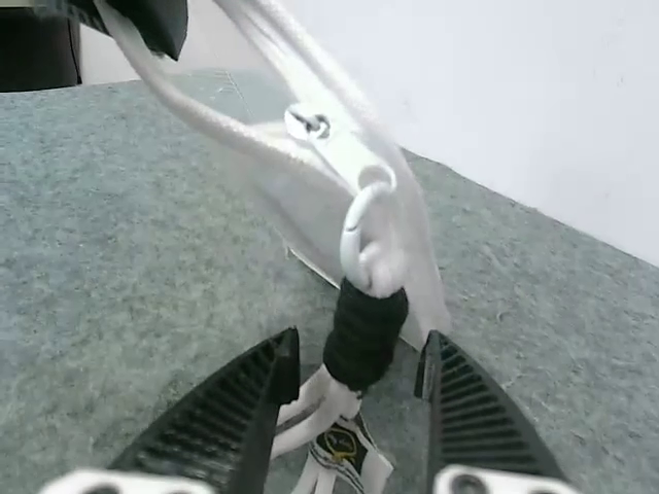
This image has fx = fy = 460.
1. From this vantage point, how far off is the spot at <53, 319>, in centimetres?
Roughly 24.4 centimetres.
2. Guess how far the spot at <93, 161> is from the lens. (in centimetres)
Around 36.7 centimetres.
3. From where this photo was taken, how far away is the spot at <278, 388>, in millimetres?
That's 115 millimetres.
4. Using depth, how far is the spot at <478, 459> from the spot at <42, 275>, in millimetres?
The distance is about 271 millimetres.
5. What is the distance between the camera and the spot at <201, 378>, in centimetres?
It's roughly 22.6 centimetres from the lens.
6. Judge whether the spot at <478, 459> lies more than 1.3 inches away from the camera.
yes
